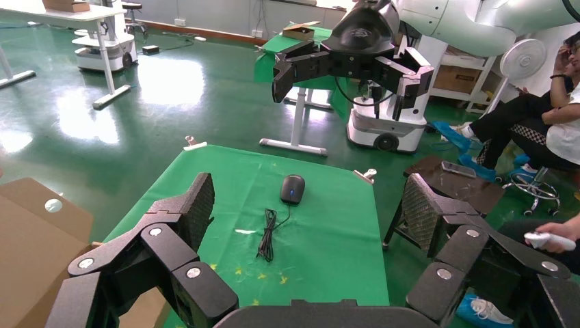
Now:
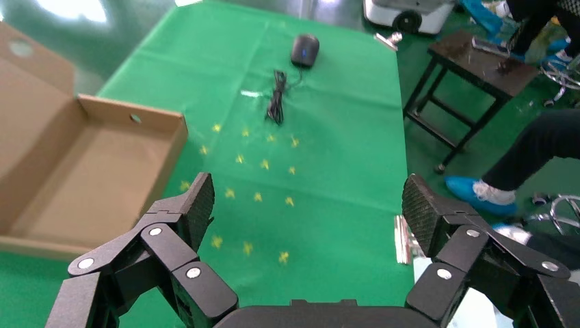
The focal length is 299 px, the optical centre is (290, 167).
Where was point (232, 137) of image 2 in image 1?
[226, 275]
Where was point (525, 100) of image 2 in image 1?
[507, 209]
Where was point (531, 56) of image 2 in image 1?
[502, 167]
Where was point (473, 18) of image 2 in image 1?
[444, 136]
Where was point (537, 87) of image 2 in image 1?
[514, 197]
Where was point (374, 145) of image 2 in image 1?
[357, 280]
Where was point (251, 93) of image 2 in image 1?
[244, 231]
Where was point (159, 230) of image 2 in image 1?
on the gripper
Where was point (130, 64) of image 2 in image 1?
[140, 205]
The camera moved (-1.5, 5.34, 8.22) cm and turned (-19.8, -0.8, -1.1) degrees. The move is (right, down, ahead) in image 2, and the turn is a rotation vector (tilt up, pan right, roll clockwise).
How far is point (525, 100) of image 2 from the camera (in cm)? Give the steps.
Same point in image 1: (507, 209)
Lens distortion: small
Without the rotation = (507, 209) rotated by (19.8, 0.8, 1.1) degrees = (516, 109)
Disparity in x = 516 - 525 = -9 px, too small to triangulate
Estimated depth: about 197.1 cm
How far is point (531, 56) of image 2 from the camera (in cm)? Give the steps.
Same point in image 1: (502, 167)
Lens distortion: small
Without the rotation = (502, 167) rotated by (19.8, 0.8, 1.1) degrees = (522, 63)
Disparity in x = 522 - 531 = -9 px, too small to triangulate
Estimated depth: about 238.0 cm
